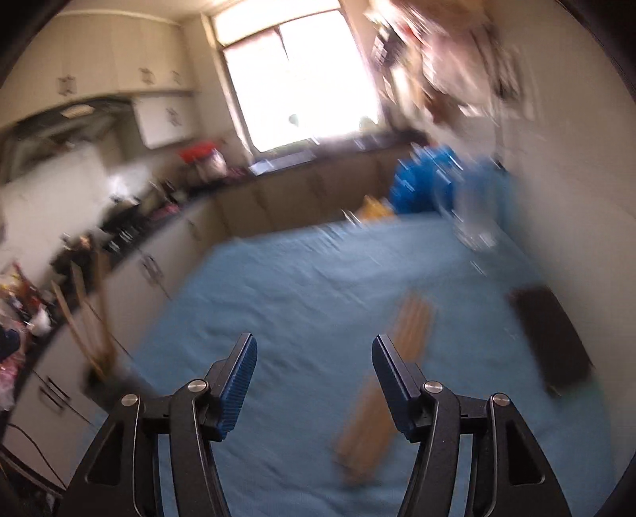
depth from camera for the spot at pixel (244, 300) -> about 412 millimeters
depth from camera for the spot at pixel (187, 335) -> about 367 millimeters
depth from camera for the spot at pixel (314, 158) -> about 1335 millimeters
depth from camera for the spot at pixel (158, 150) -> about 1476 millimeters
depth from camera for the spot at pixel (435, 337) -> about 255 millimeters
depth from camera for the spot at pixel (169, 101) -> about 1302 millimeters
